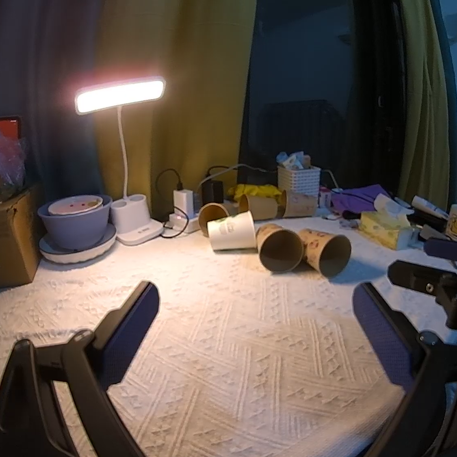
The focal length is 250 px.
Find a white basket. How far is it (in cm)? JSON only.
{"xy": [306, 182], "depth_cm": 67.7}
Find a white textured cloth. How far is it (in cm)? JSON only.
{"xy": [254, 376], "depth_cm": 20.8}
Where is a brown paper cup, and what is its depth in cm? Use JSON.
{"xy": [326, 250], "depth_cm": 39.5}
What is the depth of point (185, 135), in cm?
55.4
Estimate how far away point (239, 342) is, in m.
0.254
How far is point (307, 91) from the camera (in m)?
1.007
